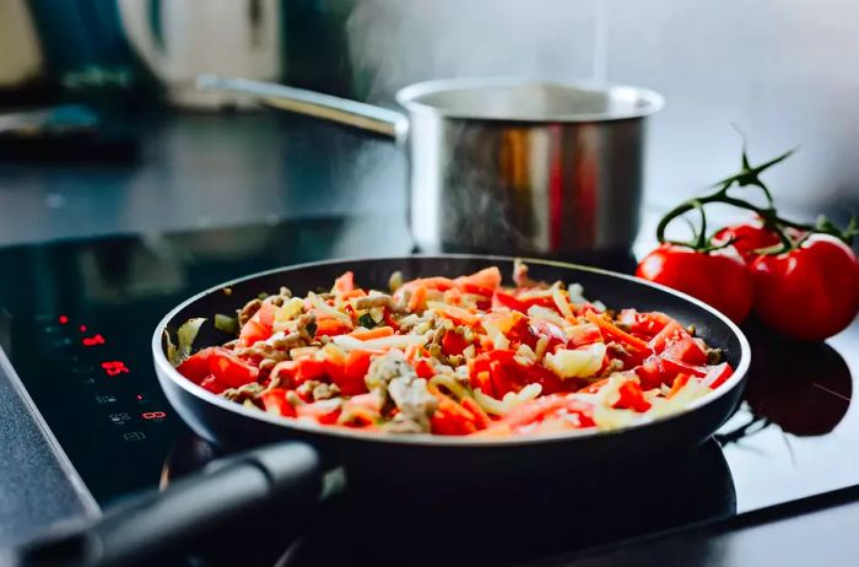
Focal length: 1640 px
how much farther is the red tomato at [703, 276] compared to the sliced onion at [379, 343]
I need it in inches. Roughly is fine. 6
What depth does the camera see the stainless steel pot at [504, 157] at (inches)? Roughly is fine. 37
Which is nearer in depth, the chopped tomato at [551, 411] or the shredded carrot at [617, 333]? chopped tomato
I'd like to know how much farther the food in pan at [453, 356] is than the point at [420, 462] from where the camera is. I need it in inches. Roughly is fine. 5
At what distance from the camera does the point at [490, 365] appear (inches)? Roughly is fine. 28
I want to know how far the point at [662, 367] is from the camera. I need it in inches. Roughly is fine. 30
